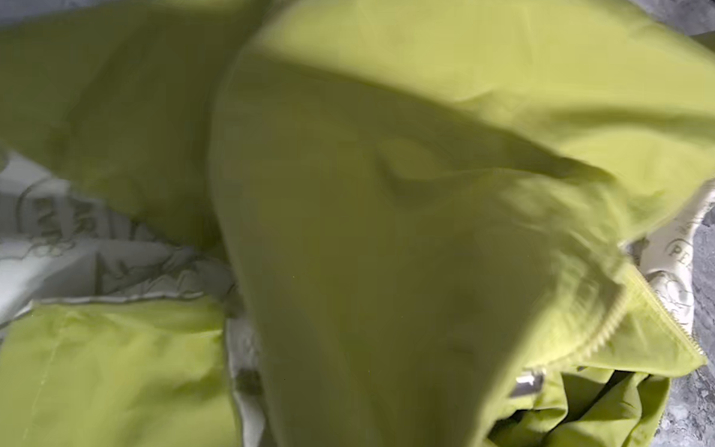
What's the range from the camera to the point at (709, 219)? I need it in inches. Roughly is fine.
18 in

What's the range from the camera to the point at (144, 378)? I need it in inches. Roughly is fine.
8 in

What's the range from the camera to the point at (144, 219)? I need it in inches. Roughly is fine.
9 in

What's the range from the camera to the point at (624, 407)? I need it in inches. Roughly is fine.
11 in

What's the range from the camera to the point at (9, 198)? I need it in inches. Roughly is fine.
8 in

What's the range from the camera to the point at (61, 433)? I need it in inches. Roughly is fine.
7 in

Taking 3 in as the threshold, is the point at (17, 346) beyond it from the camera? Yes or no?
yes

